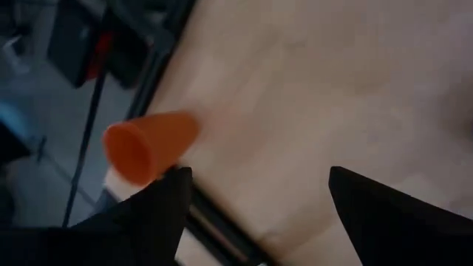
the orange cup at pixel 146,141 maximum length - 10.8 centimeters.
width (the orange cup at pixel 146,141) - 6.7 centimeters.
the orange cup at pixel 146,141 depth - 23.8 centimeters.
